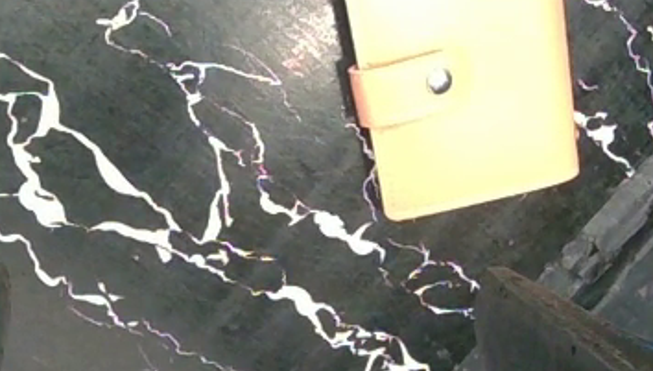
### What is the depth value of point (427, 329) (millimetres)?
roughly 346 millimetres

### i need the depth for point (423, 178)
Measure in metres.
roughly 0.31 metres

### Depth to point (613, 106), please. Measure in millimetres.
roughly 334 millimetres

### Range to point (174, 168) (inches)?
roughly 12 inches

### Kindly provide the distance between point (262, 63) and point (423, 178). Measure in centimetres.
roughly 7 centimetres

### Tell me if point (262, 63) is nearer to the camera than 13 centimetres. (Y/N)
N

